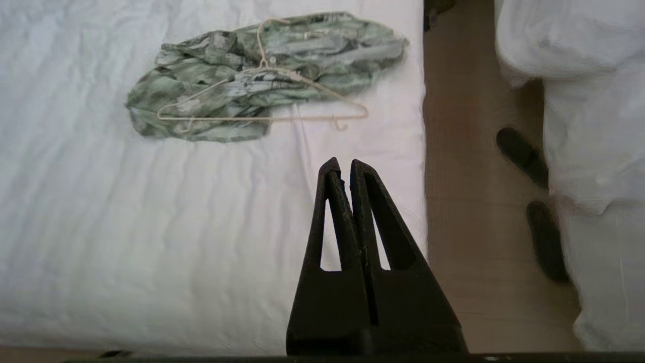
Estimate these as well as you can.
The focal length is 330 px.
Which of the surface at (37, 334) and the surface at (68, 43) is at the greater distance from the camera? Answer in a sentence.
In this photo, of the surface at (37, 334) and the surface at (68, 43), the more distant one is the surface at (68, 43).
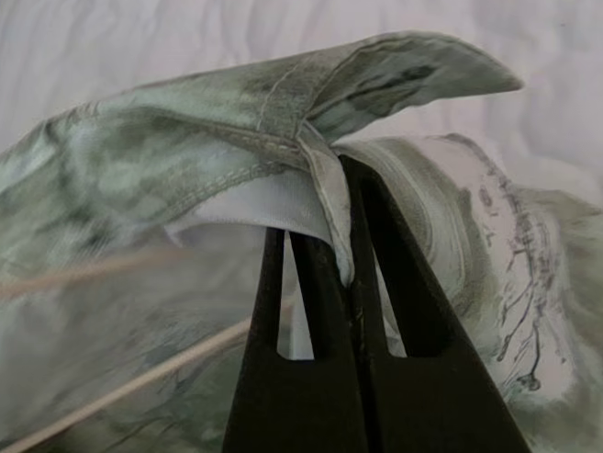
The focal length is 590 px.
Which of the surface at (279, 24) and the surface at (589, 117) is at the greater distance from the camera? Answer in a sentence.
In this photo, of the surface at (279, 24) and the surface at (589, 117), the more distant one is the surface at (279, 24).
